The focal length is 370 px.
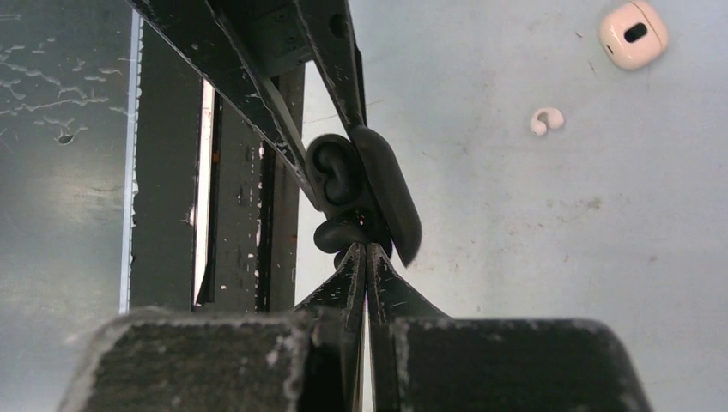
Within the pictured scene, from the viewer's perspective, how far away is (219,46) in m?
0.13

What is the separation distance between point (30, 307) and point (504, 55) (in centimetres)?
49.5

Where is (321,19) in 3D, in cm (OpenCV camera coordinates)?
(-1.7, -6.9, 13.5)

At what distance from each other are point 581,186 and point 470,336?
350mm

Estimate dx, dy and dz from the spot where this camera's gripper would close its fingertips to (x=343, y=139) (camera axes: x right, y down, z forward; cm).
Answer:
(-1.0, -4.8, 1.5)

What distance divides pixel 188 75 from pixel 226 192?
0.11m

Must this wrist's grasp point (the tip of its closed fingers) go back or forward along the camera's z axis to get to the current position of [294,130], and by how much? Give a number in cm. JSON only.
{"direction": "forward", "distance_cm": 2.7}

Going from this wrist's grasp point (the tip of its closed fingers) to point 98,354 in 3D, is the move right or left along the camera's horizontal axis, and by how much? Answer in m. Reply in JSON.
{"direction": "left", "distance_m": 0.024}

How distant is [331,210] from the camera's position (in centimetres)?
16.6

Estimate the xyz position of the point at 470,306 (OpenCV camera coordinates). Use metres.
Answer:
(0.093, 0.091, 0.333)

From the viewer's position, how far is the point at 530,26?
0.33m

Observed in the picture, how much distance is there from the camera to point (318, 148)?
16.4 centimetres

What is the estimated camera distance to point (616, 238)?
32.9 centimetres

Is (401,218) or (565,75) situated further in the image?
(565,75)

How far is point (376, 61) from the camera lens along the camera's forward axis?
13.24 inches

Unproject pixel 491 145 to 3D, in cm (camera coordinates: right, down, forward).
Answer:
(11.2, -5.5, 33.3)

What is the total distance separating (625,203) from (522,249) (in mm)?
101

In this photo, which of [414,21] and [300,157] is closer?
[300,157]

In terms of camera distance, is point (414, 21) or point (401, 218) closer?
point (401, 218)

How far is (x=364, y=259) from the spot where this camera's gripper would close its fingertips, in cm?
2.9

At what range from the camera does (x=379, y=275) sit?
0.11 meters

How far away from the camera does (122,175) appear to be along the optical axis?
1.111 feet

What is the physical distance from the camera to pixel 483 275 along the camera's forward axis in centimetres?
33.2

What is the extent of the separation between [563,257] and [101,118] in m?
0.44

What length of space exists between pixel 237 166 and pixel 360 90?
211mm
